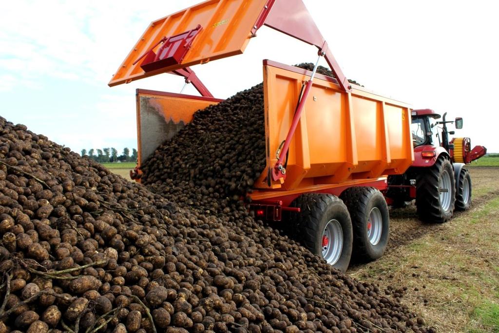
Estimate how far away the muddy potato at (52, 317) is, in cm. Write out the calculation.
Endpoints: (57, 307), (46, 323)
True size: about 9.4 cm
Size in the image = sqrt((57 - 46)^2 + (323 - 307)^2) = 19 px
Focal length: about 390 px
Distance = focal length * true size / size in the image = 390 * 9.4 / 19 = 192.9 cm
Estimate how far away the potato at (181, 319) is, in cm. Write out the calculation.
Endpoints: (172, 321), (192, 322)
True size: about 11.0 cm
Size in the image = sqrt((192 - 172)^2 + (322 - 321)^2) = 20 px
Distance = focal length * true size / size in the image = 390 * 11.0 / 20 = 214.5 cm
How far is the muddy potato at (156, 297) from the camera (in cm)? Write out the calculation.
Endpoints: (145, 296), (167, 296)
True size: about 12.1 cm
Size in the image = 167 - 145 = 22 px
Distance = focal length * true size / size in the image = 390 * 12.1 / 22 = 214.5 cm
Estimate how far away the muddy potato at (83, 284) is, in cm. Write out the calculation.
Endpoints: (69, 288), (100, 280)
True size: about 16.5 cm
Size in the image = sqrt((100 - 69)^2 + (288 - 280)^2) = 32 px
Distance = focal length * true size / size in the image = 390 * 16.5 / 32 = 201.1 cm
